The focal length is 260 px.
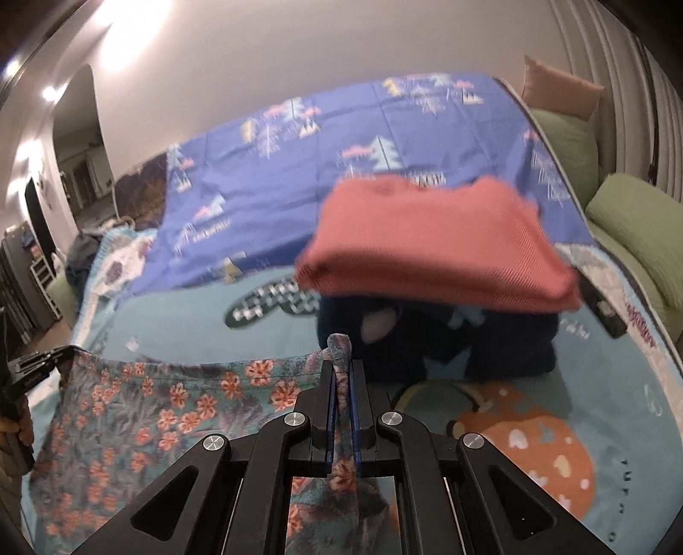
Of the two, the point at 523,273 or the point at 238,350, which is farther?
the point at 238,350

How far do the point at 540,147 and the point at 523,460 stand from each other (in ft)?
2.959

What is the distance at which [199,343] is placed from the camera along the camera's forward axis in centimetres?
28.4

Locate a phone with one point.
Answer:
(602, 308)

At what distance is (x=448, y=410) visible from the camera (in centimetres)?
16.6

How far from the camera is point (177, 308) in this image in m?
0.371

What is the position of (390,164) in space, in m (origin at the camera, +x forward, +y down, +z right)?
(0.649, -0.375, 0.128)

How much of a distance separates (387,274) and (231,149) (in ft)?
3.462

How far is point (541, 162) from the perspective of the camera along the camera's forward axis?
55.1 centimetres

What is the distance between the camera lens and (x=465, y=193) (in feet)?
0.737

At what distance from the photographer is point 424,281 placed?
5.40 inches

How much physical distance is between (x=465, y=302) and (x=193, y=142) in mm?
1286

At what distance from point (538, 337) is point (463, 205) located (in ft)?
0.395

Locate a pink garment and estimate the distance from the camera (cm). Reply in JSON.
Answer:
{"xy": [436, 243], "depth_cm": 14.4}

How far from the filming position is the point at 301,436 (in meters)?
0.074

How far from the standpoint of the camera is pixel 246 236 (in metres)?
0.619

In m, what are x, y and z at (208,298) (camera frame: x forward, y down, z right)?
(0.368, -0.004, -0.207)

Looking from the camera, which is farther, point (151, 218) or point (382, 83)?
point (151, 218)

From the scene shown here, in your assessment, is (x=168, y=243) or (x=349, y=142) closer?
(x=349, y=142)
